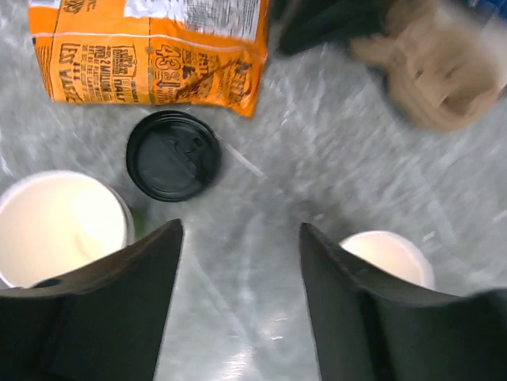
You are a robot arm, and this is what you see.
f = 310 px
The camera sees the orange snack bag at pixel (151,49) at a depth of 32.0cm.
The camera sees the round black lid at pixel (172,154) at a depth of 32.3cm.
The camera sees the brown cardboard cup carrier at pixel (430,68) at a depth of 37.5cm.
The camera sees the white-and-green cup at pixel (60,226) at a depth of 21.4cm.
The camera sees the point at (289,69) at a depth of 38.5cm.
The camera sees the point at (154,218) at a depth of 34.3cm.
